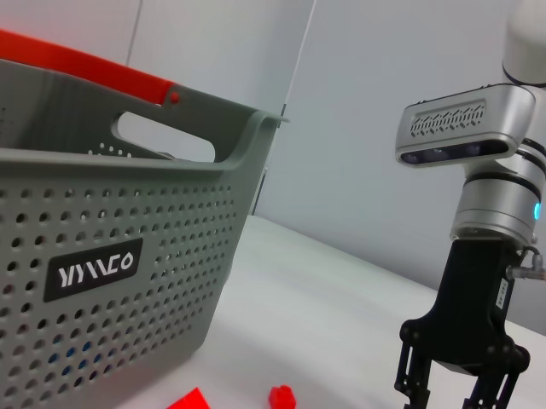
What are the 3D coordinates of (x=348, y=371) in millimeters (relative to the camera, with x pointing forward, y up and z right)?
(458, -144, 71)

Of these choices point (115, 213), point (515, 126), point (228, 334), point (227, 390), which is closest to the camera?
point (115, 213)

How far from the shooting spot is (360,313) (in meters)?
0.612

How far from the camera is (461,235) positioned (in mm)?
362

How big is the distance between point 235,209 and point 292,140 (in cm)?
56.1

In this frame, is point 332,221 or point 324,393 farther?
point 332,221

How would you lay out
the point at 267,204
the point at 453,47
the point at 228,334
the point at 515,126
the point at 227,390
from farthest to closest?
1. the point at 267,204
2. the point at 453,47
3. the point at 228,334
4. the point at 227,390
5. the point at 515,126

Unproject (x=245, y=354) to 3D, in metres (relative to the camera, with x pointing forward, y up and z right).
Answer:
(0.435, -0.122, -0.019)

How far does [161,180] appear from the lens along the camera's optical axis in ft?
0.880

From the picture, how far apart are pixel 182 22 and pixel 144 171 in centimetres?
41.5

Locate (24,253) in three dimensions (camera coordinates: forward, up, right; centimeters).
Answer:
(21.1, -1.8, -9.8)

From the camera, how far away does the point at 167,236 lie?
293 mm

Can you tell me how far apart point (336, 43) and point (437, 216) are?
324 mm

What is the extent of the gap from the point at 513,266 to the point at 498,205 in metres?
0.040

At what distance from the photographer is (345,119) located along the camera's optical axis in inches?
33.94

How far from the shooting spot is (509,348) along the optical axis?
1.026ft

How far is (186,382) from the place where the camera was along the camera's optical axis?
1.213 feet

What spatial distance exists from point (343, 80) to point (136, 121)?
1.229 feet

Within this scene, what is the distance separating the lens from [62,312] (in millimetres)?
240

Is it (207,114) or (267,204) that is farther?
(267,204)

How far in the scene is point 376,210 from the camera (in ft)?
2.816

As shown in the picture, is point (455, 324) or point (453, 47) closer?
point (455, 324)

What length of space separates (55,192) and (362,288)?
21.73 inches
